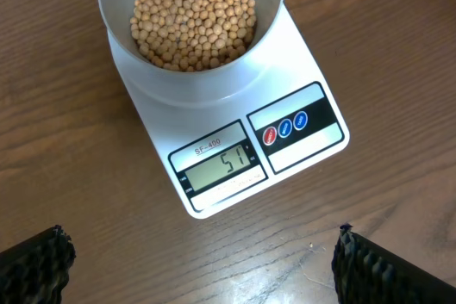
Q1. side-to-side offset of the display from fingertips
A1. Roughly 0.021 metres to the right.

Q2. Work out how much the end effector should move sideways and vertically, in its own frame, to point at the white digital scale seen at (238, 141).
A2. The gripper should go 0.028 metres to the right and 0.024 metres down.

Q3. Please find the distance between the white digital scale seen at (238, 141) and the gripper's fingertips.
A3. Around 0.145 metres to the white digital scale.

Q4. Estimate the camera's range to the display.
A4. Somewhere near 0.233 metres.

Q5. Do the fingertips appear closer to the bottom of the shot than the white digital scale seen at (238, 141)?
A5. Yes.

